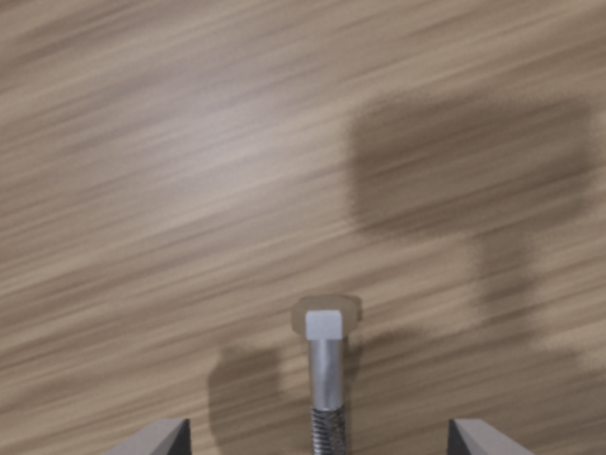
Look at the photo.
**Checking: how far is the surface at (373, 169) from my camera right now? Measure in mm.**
132 millimeters

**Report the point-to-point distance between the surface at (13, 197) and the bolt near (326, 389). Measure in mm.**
101 millimeters

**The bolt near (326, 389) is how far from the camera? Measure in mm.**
128 millimeters

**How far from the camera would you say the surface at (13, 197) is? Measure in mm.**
137 millimeters

